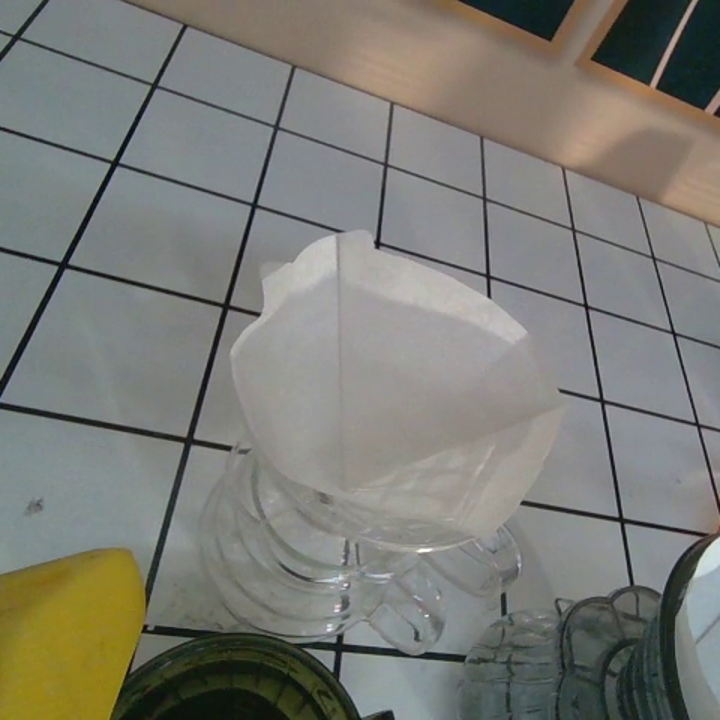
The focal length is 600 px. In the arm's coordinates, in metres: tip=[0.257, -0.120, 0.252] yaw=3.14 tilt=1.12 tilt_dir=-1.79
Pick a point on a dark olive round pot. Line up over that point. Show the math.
Dark olive round pot: pixel (227, 692)
Going straight down, the gripper lands at: (246, 697)
Error right in the image: about -0.008 m
Error up in the image: about 0.002 m
Image right, in the arm's axes = (cos(yaw), sin(yaw)) = (cos(3.14), sin(3.14)) = (-1.000, 0.002)
Image up, in the arm's axes = (-sin(yaw), cos(yaw)) = (-0.002, -1.000)
Move = error right * image right + error up * image up = -0.008 * (-1.000, 0.002) + 0.002 * (-0.002, -1.000) = (0.008, -0.002) m
Goal = tip + move = (0.257, -0.120) + (0.008, -0.002) = (0.265, -0.122) m
Distance to move = sqrt(0.008^2 + (-0.002)^2) = 0.008 m
Lined up already (within 0.02 m)? 0.008 < 0.02, so yes
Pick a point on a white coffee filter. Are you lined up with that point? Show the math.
White coffee filter: pixel (386, 390)
Going straight down, the gripper lands at: (246, 697)
Error right in the image: about 0.023 m
Error up in the image: about 0.099 m
Image right, in the arm's axes = (cos(yaw), sin(yaw)) = (cos(3.14), sin(3.14)) = (-1.000, 0.002)
Image up, in the arm's axes = (-sin(yaw), cos(yaw)) = (-0.002, -1.000)
Move = error right * image right + error up * image up = 0.023 * (-1.000, 0.002) + 0.099 * (-0.002, -1.000) = (-0.023, -0.099) m
Goal = tip + move = (0.257, -0.120) + (-0.023, -0.099) = (0.234, -0.219) m
Distance to move = sqrt((-0.023)^2 + (-0.099)^2) = 0.102 m
Lined up (within 0.02 m)? 0.102 >= 0.02, so no
